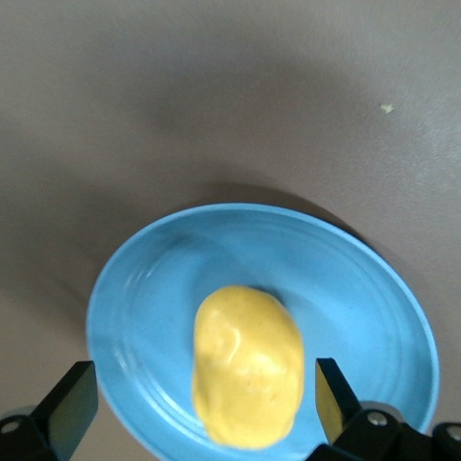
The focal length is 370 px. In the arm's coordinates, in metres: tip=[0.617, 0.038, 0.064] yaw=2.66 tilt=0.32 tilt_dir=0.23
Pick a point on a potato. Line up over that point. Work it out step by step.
Potato: pixel (247, 366)
Spot straight below the gripper: (215, 348)
Error right in the image ≈ 0.017 m
Error up in the image ≈ -0.006 m
Image right, in the arm's axes = (cos(yaw), sin(yaw)) = (cos(2.66), sin(2.66)) = (-0.886, 0.463)
Image up, in the arm's axes = (-sin(yaw), cos(yaw)) = (-0.463, -0.886)
Move = error right · image right + error up · image up = 0.017 · (-0.886, 0.463) + (-0.006) · (-0.463, -0.886) = (-0.012, 0.013) m
New position = tip + move = (0.617, 0.038) + (-0.012, 0.013) = (0.605, 0.051) m
Length of the move = √((-0.012)² + 0.013²) = 0.018 m
Lined up before moving (within 0.02 m)? 0.018 < 0.02, so yes
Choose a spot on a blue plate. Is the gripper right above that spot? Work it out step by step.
Blue plate: pixel (373, 288)
Spot straight below the gripper: (215, 348)
Error right in the image ≈ 0.074 m
Error up in the image ≈ 0.020 m
Image right, in the arm's axes = (cos(yaw), sin(yaw)) = (cos(2.66), sin(2.66)) = (-0.886, 0.463)
Image up, in the arm's axes = (-sin(yaw), cos(yaw)) = (-0.463, -0.886)
Move = error right · image right + error up · image up = 0.074 · (-0.886, 0.463) + 0.020 · (-0.463, -0.886) = (-0.075, 0.017) m
New position = tip + move = (0.617, 0.038) + (-0.075, 0.017) = (0.542, 0.055) m
Length of the move = √((-0.075)² + 0.017²) = 0.077 m
Lined up (within 0.02 m)? 0.077 ≥ 0.02, so no
